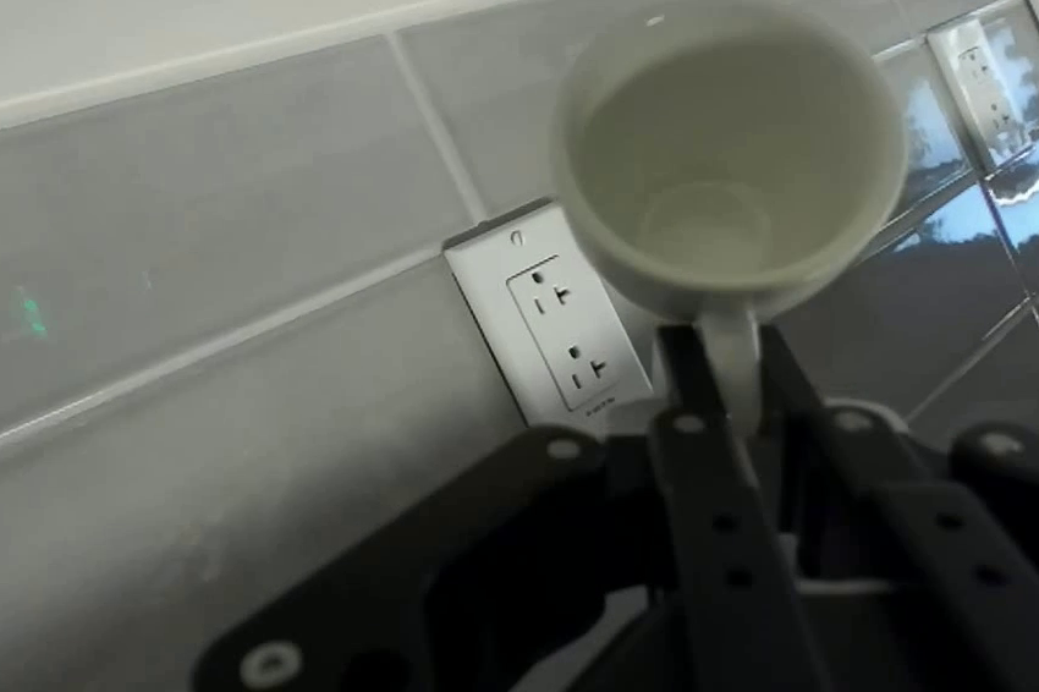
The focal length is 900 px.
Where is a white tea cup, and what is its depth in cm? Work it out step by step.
Position in the image: (715, 291)
Edges: (553, 173), (907, 144)
Span in the image = √((907 − 553)² + (173 − 144)²) = 355 px
Real span ≈ 6.2 cm
Distance = focal length × real span / span in the image = 900 × 6.2 / 355 = 15.7 cm
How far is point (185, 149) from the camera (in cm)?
37.3
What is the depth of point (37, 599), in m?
0.310
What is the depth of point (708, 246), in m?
0.199
